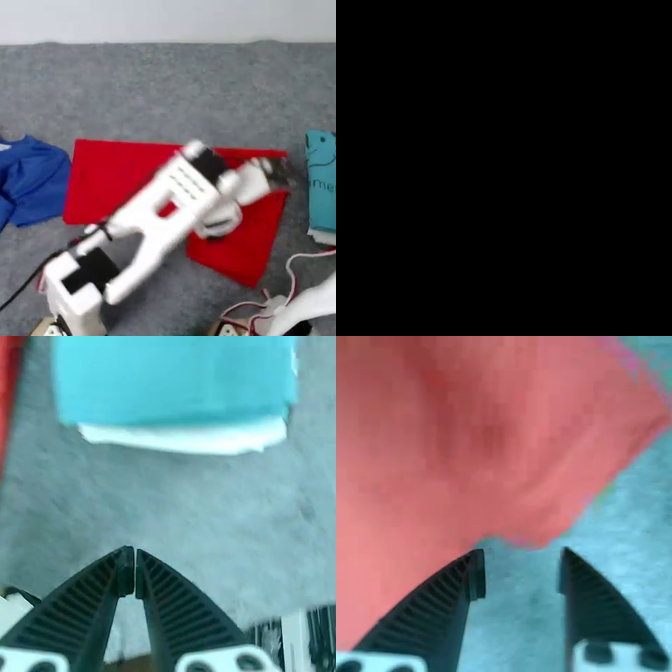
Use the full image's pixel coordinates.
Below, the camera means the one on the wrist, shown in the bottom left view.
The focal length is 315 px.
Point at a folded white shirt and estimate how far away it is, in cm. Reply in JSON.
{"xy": [183, 439], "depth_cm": 21.3}
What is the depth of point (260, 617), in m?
0.31
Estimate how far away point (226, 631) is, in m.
0.09
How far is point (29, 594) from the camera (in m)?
0.26
